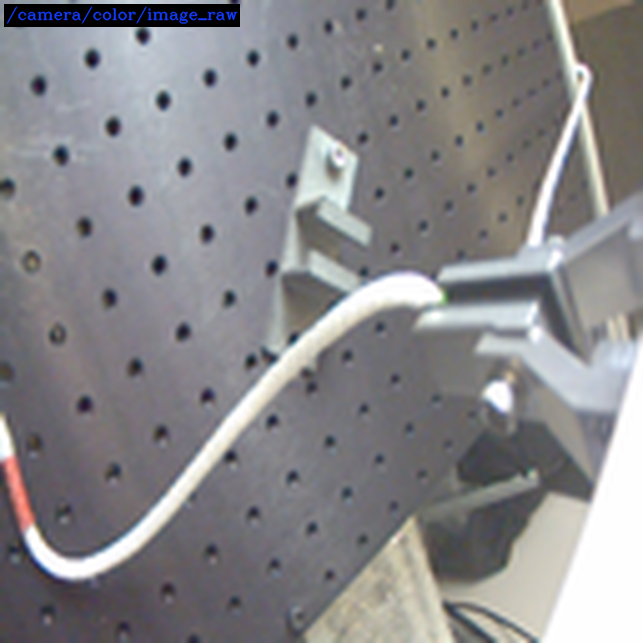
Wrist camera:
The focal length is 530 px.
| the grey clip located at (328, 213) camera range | 0.237 meters |
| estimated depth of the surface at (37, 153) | 0.189 meters |
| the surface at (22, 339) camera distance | 0.187 meters |
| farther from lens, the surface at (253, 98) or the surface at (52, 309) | the surface at (253, 98) |
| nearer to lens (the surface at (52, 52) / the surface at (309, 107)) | the surface at (52, 52) |
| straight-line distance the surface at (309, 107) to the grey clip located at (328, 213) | 0.052 meters |
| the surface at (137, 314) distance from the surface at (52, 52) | 0.093 meters |
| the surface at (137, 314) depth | 0.215 meters |
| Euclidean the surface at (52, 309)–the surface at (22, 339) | 0.016 meters |
